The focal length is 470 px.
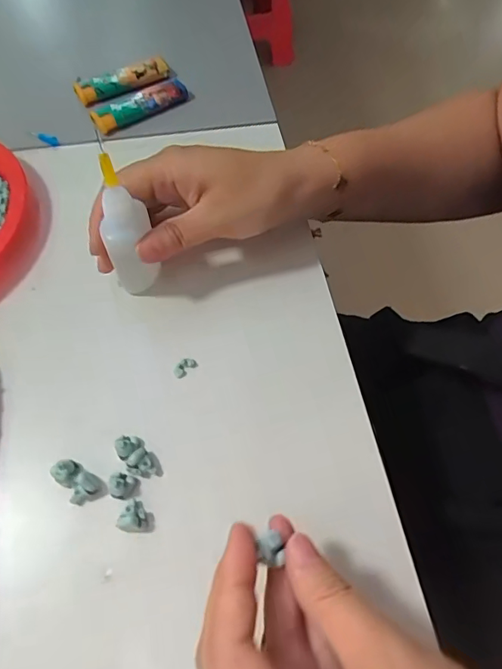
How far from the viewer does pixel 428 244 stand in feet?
1.678

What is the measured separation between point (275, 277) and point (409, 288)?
29.8 cm

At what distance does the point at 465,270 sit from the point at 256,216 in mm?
351

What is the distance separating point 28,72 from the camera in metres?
0.985

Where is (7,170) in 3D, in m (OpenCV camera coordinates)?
(-0.166, -0.111, 0.320)

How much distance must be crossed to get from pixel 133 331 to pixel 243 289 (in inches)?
2.78

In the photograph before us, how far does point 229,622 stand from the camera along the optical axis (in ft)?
0.474

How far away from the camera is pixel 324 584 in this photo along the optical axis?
0.516 feet

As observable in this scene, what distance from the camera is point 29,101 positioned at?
3.627 feet

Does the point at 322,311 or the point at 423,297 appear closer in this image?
the point at 322,311

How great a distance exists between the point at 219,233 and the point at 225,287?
0.124 ft

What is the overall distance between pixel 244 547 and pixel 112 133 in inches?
12.58

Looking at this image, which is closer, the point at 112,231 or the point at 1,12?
the point at 112,231

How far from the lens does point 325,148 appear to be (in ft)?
0.904

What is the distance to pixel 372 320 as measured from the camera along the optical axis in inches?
20.81

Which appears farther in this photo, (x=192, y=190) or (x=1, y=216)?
(x=1, y=216)

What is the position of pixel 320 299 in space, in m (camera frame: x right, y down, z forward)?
(0.041, -0.021, 0.279)

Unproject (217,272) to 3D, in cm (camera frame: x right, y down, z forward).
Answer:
(-2.1, -3.9, 29.6)

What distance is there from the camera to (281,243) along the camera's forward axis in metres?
0.313

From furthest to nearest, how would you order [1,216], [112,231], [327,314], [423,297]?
[423,297] > [1,216] > [327,314] > [112,231]

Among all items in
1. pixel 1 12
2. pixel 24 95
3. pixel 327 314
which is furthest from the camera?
pixel 24 95

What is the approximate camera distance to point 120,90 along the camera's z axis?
15.12 inches
